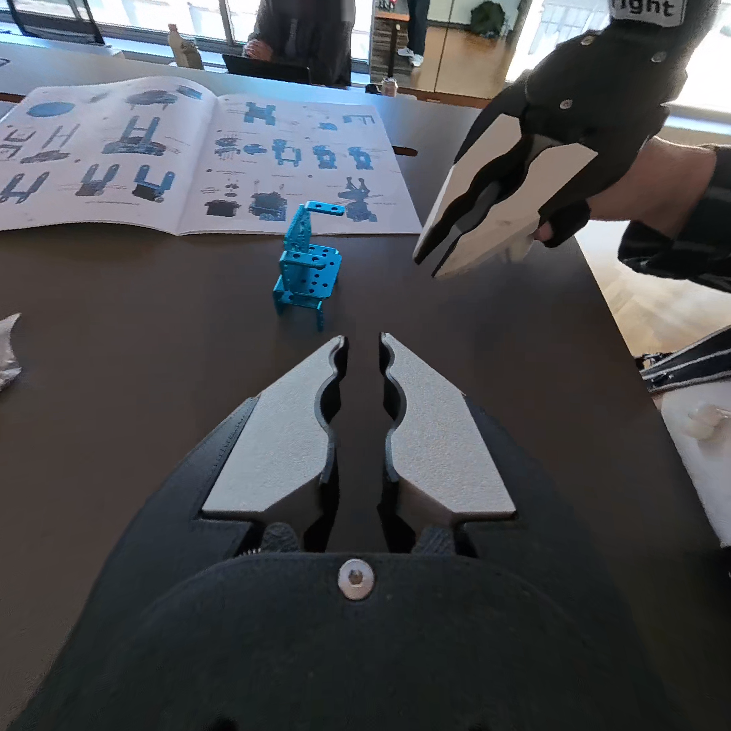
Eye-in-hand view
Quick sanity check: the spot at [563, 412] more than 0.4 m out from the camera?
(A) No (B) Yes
(A) No
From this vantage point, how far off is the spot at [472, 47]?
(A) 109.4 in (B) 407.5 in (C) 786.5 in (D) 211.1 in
(A) 109.4 in
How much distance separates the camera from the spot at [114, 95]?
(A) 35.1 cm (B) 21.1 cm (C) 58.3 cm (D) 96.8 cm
(A) 35.1 cm
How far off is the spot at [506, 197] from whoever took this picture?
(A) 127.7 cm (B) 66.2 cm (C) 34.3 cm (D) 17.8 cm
(D) 17.8 cm
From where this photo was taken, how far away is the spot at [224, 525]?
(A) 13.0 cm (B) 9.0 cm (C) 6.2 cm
(C) 6.2 cm
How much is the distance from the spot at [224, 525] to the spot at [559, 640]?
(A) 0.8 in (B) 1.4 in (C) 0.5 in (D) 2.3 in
(D) 2.3 in
